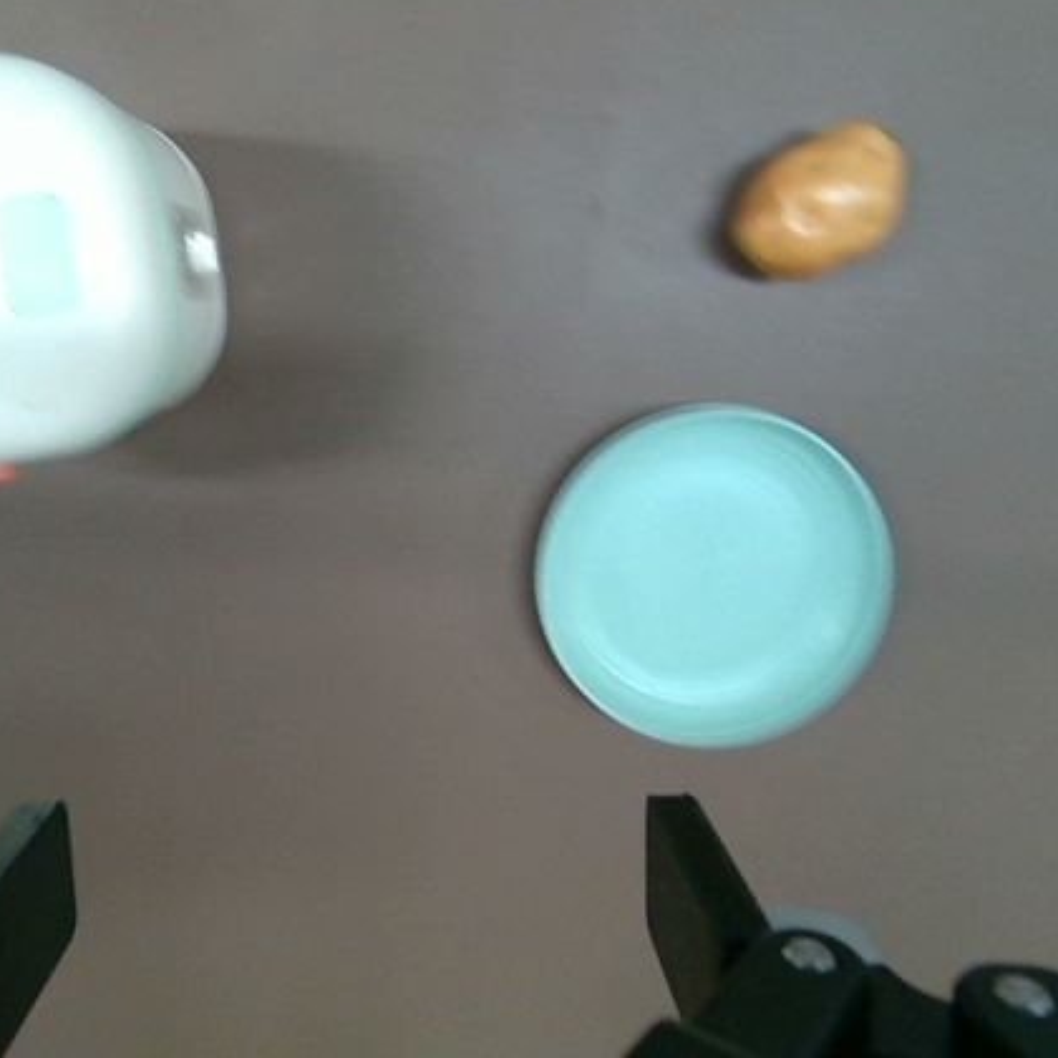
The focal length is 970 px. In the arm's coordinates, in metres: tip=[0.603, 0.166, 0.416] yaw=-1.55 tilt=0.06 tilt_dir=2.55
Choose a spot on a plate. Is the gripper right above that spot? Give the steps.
Plate: at (711, 552)
Spot straight below the gripper: (438, 423)
Error right in the image ≈ 0.155 m
Error up in the image ≈ -0.077 m
Image right, in the arm's axes = (cos(yaw), sin(yaw)) = (cos(-1.55), sin(-1.55)) = (0.021, -1.000)
Image up, in the arm's axes = (-sin(yaw), cos(yaw)) = (1.000, 0.021)
Move = error right · image right + error up · image up = 0.155 · (0.021, -1.000) + (-0.077) · (1.000, 0.021) = (-0.074, -0.157) m
New position = tip + move = (0.603, 0.166) + (-0.074, -0.157) = (0.529, 0.009) m
Distance to move = √((-0.074)² + (-0.157)²) = 0.174 m
Lined up (within 0.02 m)? 0.174 ≥ 0.02, so no
